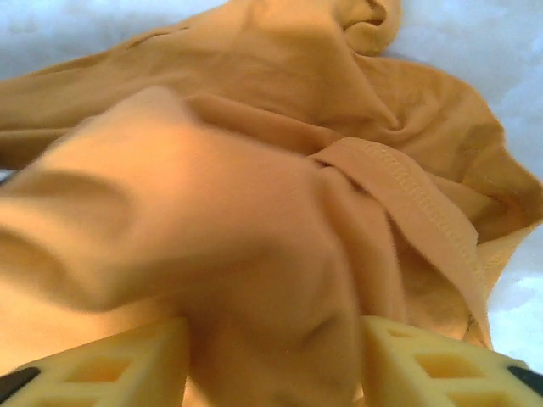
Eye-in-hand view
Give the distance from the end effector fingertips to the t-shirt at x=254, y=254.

2.6 centimetres.

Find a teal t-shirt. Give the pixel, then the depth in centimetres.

I don't see any teal t-shirt in this image.

